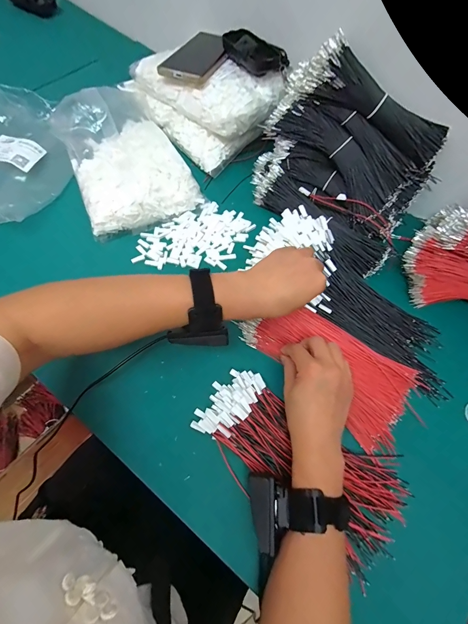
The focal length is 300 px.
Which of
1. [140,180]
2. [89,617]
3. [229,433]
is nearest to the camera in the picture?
[89,617]

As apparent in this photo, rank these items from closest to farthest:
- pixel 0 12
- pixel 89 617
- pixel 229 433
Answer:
pixel 89 617, pixel 229 433, pixel 0 12

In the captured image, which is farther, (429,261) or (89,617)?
(429,261)

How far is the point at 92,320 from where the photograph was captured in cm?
27.4

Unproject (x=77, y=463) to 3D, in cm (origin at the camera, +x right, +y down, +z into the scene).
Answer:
(-27.1, 26.2, 51.3)

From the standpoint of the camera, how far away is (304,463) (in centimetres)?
30.0

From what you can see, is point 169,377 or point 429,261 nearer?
point 169,377

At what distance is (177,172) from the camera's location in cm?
46.6

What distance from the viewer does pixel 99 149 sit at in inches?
19.33

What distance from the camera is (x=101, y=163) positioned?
1.494ft

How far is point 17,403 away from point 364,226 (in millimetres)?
1134

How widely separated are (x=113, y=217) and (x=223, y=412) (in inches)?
12.20

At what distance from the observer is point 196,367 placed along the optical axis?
385mm

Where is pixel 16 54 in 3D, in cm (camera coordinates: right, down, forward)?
(-47.6, -56.2, 64.8)

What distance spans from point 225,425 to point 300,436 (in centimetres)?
9.0

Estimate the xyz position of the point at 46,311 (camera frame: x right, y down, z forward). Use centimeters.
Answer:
(-15.9, -0.1, 25.1)

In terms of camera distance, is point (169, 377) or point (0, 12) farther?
point (0, 12)

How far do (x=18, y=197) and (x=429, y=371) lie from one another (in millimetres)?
660

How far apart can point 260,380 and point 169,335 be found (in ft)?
0.41

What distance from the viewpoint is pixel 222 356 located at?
0.39 meters

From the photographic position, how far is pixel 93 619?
200 millimetres

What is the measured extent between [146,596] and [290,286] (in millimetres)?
391

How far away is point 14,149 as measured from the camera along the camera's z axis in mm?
474
